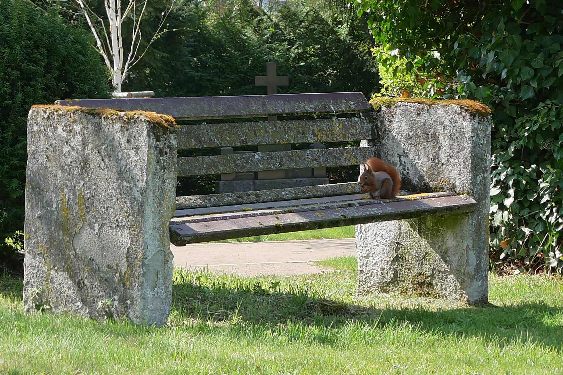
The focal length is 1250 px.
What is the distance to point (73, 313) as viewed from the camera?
7.48 metres

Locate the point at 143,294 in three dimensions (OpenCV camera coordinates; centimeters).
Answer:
(-74, 58, 672)

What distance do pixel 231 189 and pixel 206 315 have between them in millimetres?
15113

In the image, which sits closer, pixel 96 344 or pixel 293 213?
pixel 96 344

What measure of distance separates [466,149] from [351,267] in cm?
413

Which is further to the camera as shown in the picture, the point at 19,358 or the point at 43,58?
the point at 43,58

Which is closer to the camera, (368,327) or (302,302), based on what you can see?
(368,327)

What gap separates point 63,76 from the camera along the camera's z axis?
34.2 ft

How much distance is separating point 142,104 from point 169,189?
1.51m

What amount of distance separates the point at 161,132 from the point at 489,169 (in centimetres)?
356

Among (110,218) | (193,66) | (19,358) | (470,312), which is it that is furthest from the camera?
(193,66)

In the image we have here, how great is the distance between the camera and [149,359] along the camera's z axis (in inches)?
226

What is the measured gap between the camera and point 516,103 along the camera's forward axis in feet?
34.9

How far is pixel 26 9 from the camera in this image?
403 inches

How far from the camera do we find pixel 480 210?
9.10 metres

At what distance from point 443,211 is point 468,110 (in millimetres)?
815

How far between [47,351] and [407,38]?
671cm

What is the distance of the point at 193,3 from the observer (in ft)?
102

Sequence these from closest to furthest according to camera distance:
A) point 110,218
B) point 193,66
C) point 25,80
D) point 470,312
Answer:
point 110,218 → point 470,312 → point 25,80 → point 193,66

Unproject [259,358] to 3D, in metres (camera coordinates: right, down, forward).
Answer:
(-0.10, 0.81, 5.93)

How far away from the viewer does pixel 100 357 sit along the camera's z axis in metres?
5.73

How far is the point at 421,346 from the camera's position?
677cm

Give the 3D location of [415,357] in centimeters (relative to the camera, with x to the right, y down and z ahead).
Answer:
(68, 87, 636)
